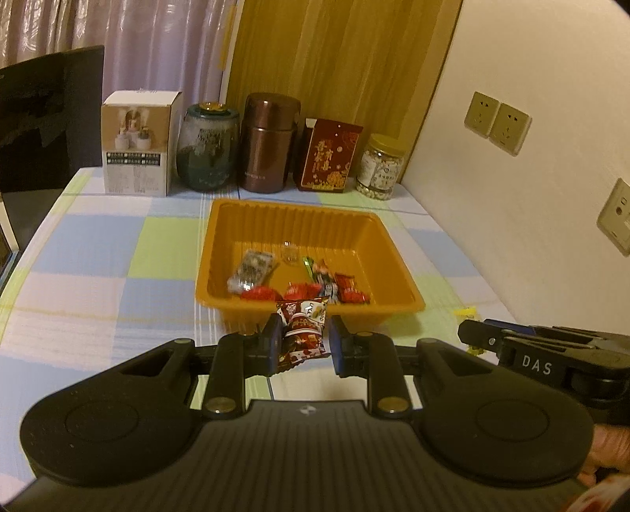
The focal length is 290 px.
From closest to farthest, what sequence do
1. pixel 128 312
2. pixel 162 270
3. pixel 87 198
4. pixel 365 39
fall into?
pixel 128 312
pixel 162 270
pixel 87 198
pixel 365 39

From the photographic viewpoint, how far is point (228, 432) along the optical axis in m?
0.05

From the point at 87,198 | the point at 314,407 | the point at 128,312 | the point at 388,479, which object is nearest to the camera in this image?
the point at 388,479

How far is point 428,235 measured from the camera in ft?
2.02

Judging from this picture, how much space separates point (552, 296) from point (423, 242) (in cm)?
29.6

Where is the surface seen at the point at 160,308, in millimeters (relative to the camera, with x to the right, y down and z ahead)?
(-182, 73, 328)

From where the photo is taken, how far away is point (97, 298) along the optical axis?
0.30m

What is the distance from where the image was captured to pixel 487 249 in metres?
0.53

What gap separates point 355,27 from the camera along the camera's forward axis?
49.7 cm

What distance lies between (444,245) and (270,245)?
0.38 m

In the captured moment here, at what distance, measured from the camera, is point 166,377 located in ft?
0.22

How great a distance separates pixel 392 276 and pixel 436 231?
30.3cm

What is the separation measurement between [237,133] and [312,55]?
0.24 meters

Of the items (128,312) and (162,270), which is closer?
(128,312)

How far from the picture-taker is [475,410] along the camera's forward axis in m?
0.05

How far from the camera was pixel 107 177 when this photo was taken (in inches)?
17.63

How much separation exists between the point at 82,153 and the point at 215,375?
2.708 feet

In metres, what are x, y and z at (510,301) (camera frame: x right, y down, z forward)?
(0.397, 0.104, 0.471)

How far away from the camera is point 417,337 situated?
38.3 cm

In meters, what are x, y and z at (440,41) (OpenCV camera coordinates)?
(0.333, -0.518, 0.546)

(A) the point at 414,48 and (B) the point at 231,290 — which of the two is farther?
(A) the point at 414,48

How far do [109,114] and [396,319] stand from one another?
22.38 inches

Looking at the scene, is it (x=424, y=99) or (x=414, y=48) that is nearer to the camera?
(x=414, y=48)
